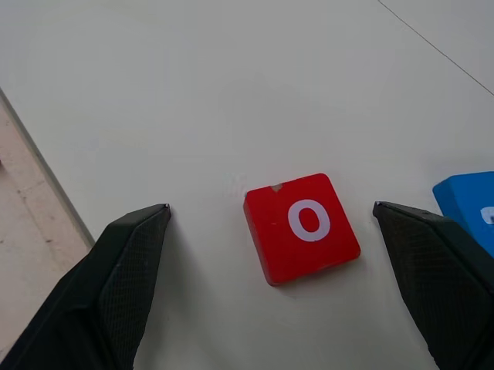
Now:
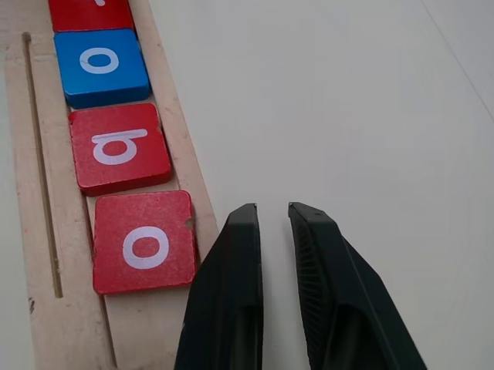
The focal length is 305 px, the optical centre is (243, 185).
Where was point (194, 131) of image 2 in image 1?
[18, 106]
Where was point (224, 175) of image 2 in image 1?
[62, 137]
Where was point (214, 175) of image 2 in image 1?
[51, 141]
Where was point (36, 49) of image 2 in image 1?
out of view
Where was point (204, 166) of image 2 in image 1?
[38, 136]
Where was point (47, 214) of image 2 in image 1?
out of view
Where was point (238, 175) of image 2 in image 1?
[79, 132]
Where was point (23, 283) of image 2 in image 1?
out of view
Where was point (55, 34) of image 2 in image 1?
out of view
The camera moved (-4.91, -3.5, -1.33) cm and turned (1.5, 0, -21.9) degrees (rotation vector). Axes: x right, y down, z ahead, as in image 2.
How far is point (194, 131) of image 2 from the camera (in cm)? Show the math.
Same point in image 1: (18, 106)
Lens distortion: small
With the camera's turn undone = (18, 106) rotated by (-1.5, 0, 21.9) degrees = (64, 37)
Disparity in x = 64 - 194 = -130 px
Pixels from centre = 64 - 243 = -179 px
Depth = (focal length * move right - pixels from centre * move ahead) / disparity = (305 * (-4.91) - (-179) * (-1.33)) / (-130) = (-1497.55 - 238.07) / (-130) = -1735.62 / (-130) = 13.4 cm
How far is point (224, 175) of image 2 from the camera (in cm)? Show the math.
Same point in image 1: (62, 137)
Lens distortion: small
With the camera's turn undone = (62, 137) rotated by (-1.5, 0, 21.9) degrees = (92, 81)
Disparity in x = 92 - 224 = -132 px
Pixels from centre = 92 - 243 = -151 px
Depth = (focal length * move right - pixels from centre * move ahead) / disparity = (305 * (-4.91) - (-151) * (-1.33)) / (-132) = (-1497.55 - 200.83) / (-132) = -1698.38 / (-132) = 12.9 cm
